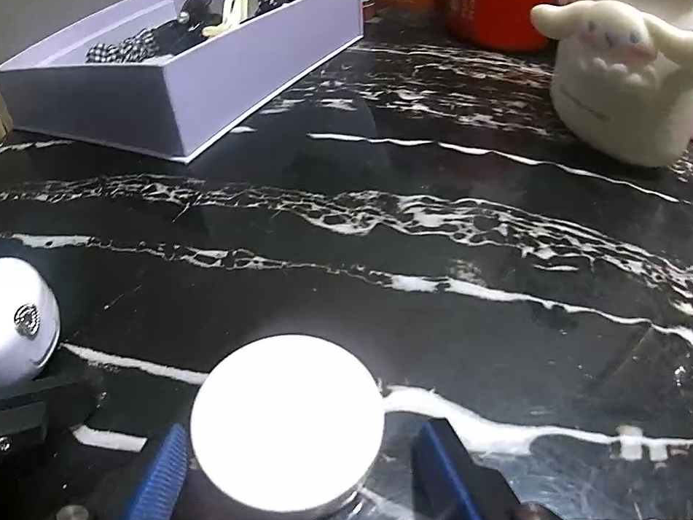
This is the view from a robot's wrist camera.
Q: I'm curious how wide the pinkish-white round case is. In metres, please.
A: 0.050 meters
